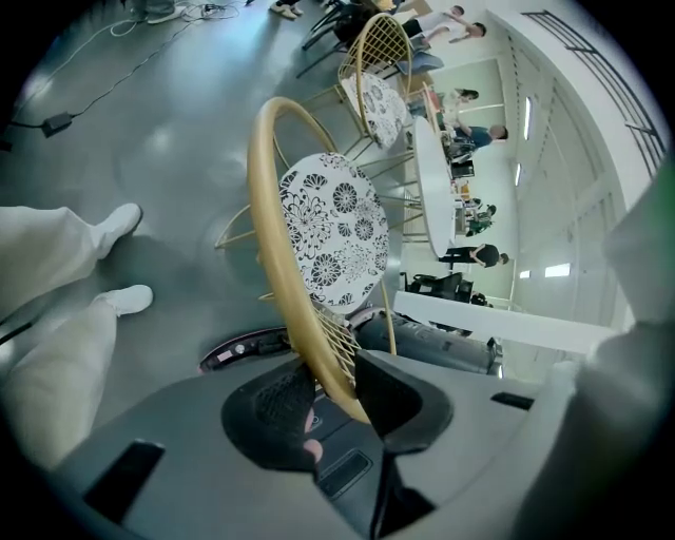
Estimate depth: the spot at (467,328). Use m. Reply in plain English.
Looks like 1.16m.
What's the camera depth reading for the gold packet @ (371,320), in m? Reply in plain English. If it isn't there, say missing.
missing
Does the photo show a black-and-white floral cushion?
yes
